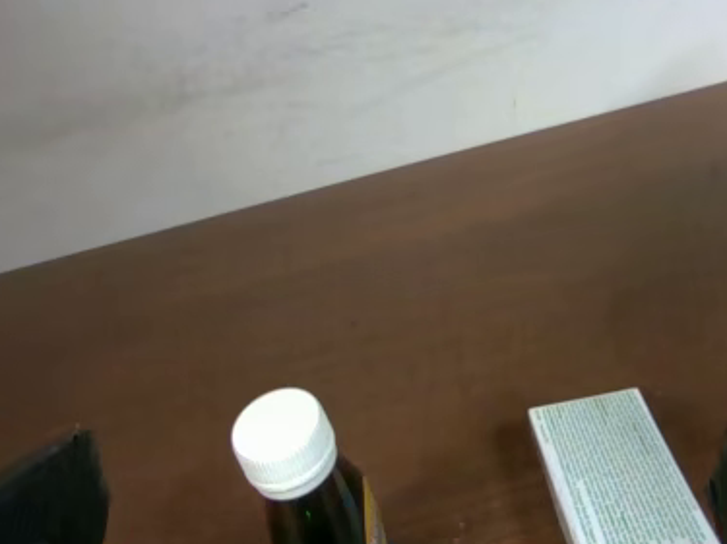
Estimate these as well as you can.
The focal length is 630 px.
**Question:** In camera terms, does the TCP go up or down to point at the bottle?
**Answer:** down

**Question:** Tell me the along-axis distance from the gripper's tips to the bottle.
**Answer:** around 5.7 centimetres

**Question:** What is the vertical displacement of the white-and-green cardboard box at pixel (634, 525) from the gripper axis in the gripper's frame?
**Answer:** 12.6 centimetres down

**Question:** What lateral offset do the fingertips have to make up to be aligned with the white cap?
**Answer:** 3.6 centimetres left

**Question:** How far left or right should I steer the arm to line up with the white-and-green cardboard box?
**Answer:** 8.2 centimetres right

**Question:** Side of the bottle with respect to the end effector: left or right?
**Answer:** left

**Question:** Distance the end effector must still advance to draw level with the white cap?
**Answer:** around 6.1 centimetres

